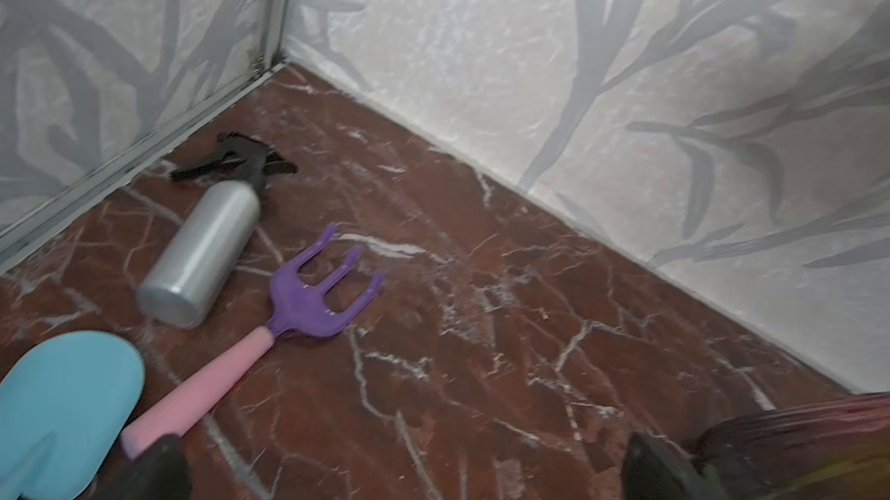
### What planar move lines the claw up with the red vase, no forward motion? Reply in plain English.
Depth aside, aligning with the red vase needs a move of 321 mm right and 211 mm down.

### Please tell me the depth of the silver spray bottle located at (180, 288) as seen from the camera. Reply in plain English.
Along the camera's viewing axis, the silver spray bottle is 296 mm out.

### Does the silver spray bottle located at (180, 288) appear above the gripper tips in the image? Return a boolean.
True.

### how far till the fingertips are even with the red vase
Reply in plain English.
The approach-axis offset between the TCP and the red vase is 140 mm.

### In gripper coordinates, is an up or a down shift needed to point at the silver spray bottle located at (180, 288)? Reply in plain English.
To aim directly at the silver spray bottle located at (180, 288), the end effector must shift, in its own frame, down.

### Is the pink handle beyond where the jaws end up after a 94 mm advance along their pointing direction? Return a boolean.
true

